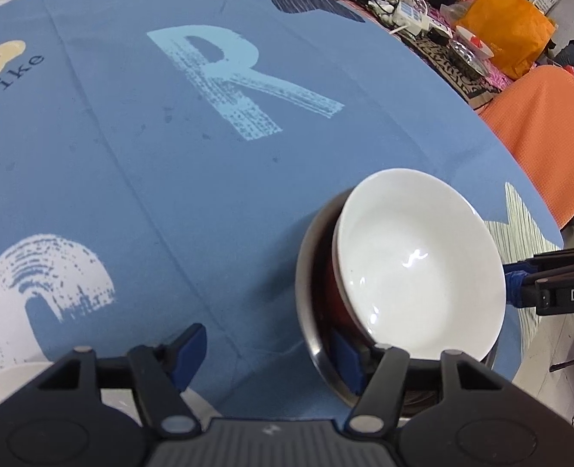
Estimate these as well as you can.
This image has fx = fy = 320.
Which has more distance from the camera: pixel (32, 95) or pixel (462, 361)?
=> pixel (32, 95)
Give me the range from the camera to pixel (389, 275).
=> 19 cm
need distance pixel (462, 361) to pixel (80, 267)
=> 20 cm
How far away does pixel (126, 125) sit from the point where this was shot?
=> 22 cm
ok so pixel (314, 184) and pixel (80, 267), which one is further away from the camera in this shot
=> pixel (314, 184)
